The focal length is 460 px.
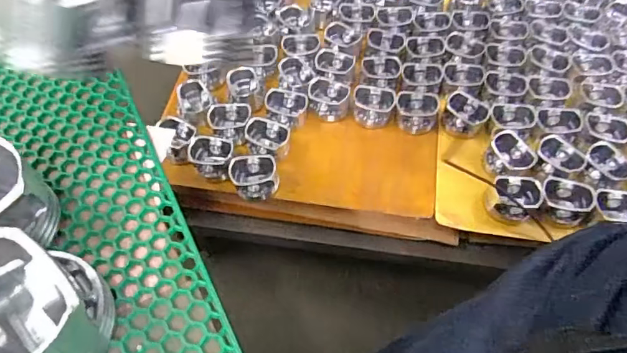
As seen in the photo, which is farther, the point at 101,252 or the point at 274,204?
the point at 274,204

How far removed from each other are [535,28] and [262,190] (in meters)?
0.654

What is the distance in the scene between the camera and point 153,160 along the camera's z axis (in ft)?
1.045

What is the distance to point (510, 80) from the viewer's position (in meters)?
0.862

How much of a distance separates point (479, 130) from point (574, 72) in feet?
0.754

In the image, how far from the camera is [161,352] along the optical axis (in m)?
0.242

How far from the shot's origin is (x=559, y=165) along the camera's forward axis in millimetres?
756

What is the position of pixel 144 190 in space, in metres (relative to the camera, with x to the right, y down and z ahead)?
(-0.110, 0.009, 0.302)

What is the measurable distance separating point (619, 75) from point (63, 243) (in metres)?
0.960

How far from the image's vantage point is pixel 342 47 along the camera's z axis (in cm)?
92.4

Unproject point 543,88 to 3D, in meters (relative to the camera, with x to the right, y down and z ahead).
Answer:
(0.426, -0.162, 0.851)

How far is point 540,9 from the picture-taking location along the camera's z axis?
0.973m

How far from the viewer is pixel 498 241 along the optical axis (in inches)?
30.74

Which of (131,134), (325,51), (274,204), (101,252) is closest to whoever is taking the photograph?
(101,252)

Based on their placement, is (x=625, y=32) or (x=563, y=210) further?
(x=625, y=32)

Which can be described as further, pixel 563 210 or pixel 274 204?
pixel 274 204

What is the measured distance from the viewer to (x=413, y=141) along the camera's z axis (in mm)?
838

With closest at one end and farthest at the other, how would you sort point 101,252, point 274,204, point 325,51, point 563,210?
1. point 101,252
2. point 563,210
3. point 274,204
4. point 325,51

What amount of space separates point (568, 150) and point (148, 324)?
74.0 cm

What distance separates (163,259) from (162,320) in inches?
1.44

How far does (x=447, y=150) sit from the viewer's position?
2.710 ft

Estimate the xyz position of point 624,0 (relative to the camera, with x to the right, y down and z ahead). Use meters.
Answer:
(0.659, -0.374, 0.975)

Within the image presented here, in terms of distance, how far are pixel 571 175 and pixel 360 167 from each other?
340mm
